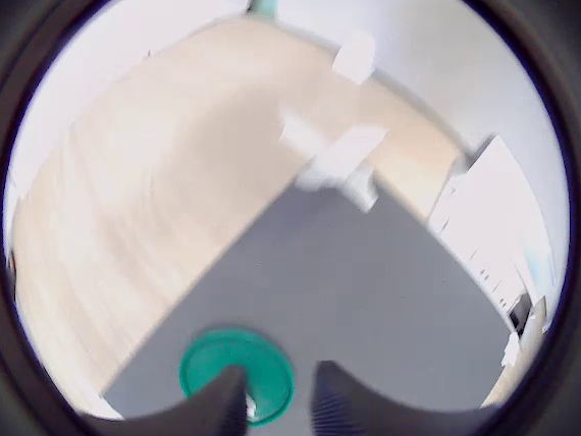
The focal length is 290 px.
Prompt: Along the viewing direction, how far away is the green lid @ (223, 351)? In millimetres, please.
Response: The depth is 184 mm.

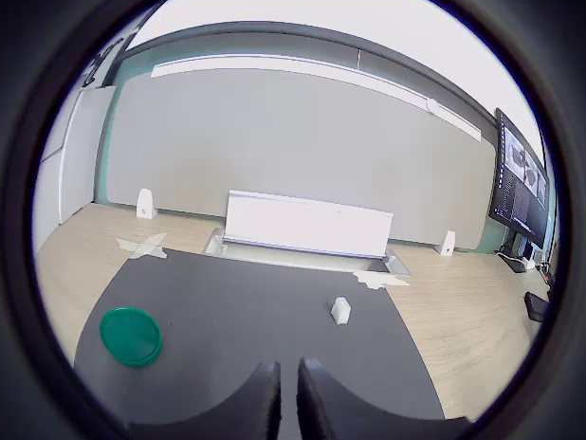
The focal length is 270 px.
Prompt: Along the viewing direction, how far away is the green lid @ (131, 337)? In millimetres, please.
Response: The depth is 184 mm.

